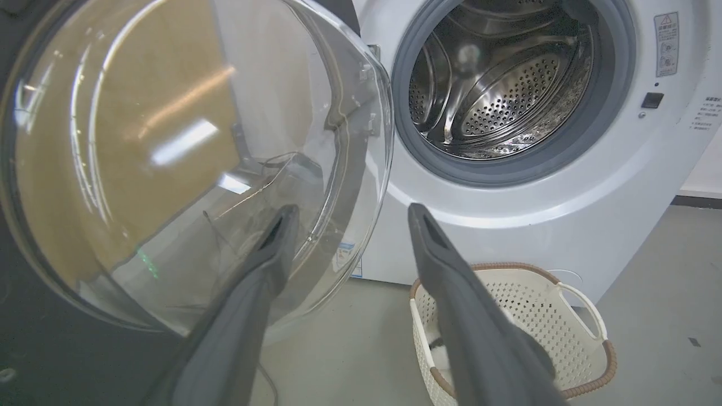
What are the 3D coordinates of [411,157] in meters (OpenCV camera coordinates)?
(0.095, -0.073, 0.500)

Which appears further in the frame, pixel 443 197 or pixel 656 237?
pixel 656 237

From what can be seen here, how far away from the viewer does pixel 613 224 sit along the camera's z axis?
47.1 centimetres

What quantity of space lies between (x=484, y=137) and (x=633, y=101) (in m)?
0.44

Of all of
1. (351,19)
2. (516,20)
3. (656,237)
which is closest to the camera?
(351,19)

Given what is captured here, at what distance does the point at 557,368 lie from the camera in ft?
1.61

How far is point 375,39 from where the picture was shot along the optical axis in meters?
0.40

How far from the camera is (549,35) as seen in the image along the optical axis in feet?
2.10

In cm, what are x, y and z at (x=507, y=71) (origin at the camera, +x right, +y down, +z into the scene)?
(39.3, -33.3, 71.6)

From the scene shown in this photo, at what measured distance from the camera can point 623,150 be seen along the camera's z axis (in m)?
0.42

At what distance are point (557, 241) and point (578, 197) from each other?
0.10 meters

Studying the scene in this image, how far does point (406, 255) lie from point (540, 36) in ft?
2.03

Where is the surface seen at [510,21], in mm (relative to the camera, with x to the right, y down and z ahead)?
(360, -421, 636)

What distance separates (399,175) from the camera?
523mm

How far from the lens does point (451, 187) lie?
0.52 metres

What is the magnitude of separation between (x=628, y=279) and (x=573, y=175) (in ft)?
1.58

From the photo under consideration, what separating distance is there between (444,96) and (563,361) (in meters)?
0.67

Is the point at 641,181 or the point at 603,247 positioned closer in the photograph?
the point at 641,181

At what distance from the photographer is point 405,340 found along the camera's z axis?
59.0 centimetres

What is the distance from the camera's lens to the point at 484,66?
2.366ft

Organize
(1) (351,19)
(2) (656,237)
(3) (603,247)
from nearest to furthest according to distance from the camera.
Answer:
(1) (351,19), (3) (603,247), (2) (656,237)

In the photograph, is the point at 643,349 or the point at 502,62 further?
the point at 502,62
